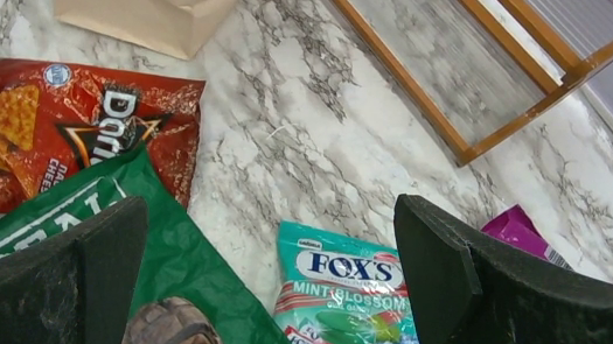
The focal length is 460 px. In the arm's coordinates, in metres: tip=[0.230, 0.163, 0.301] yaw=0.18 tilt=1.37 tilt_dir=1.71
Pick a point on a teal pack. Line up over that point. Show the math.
Teal pack: at (342, 310)
Going straight down, the gripper lands at: (222, 315)
Error right in the picture ≈ 0.100 m
Error up in the picture ≈ 0.004 m
Picture right, in the arm's axes = (cos(yaw), sin(yaw)) = (cos(0.18), sin(0.18)) = (0.984, 0.179)
Picture up, in the arm's axes = (-sin(yaw), cos(yaw)) = (-0.179, 0.984)
Move = error right * picture right + error up * picture up = 0.100 * (0.984, 0.179) + 0.004 * (-0.179, 0.984) = (0.098, 0.022) m
Target = tip + move = (0.230, 0.163) + (0.098, 0.022) = (0.328, 0.185) m
Distance to move = sqrt(0.098^2 + 0.022^2) = 0.100 m
Already lined up (within 0.02 m)? 0.100 >= 0.02, so no
